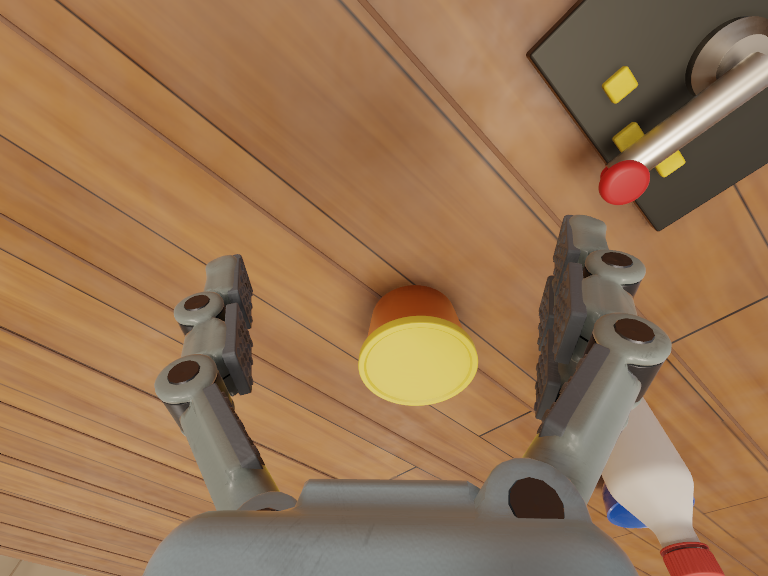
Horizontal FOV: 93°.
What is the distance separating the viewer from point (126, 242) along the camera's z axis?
33.6 centimetres

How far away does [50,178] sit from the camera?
0.989 feet

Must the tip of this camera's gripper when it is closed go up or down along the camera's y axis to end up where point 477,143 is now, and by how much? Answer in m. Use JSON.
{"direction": "up", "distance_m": 0.100}

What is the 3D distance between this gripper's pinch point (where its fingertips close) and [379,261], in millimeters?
194

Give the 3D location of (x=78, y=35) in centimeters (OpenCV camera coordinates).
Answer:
(-20.0, -16.6, 24.1)

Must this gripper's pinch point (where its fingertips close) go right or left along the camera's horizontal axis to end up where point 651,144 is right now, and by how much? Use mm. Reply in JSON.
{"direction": "right", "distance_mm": 158}

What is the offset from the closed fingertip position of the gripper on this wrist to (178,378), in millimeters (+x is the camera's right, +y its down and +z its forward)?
(-56, 30, -53)

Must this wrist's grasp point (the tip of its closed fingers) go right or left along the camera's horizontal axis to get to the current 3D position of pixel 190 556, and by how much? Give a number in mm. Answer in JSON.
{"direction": "left", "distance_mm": 30}

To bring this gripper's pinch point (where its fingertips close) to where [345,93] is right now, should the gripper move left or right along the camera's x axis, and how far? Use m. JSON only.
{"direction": "left", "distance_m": 0.031}

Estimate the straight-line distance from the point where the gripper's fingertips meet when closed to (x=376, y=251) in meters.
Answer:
0.189

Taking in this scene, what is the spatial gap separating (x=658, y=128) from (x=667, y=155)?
0.057 feet

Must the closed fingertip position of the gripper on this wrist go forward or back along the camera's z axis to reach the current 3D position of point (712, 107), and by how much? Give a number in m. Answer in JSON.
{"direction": "forward", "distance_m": 0.062}

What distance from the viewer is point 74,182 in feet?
0.994

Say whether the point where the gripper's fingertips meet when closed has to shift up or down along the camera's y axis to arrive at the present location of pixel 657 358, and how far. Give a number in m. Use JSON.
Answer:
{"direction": "down", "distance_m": 0.022}

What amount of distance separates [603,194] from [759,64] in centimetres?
9.3

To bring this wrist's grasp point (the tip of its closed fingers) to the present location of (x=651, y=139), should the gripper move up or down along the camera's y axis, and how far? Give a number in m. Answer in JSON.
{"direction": "up", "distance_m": 0.083}

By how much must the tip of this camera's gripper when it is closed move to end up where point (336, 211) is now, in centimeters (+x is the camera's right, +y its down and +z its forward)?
(-4.5, -5.7, 16.4)

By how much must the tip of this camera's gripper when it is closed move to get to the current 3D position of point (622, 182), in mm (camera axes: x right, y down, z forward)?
(143, -58, 81)

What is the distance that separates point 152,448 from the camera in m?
0.556

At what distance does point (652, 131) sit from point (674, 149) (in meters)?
0.017
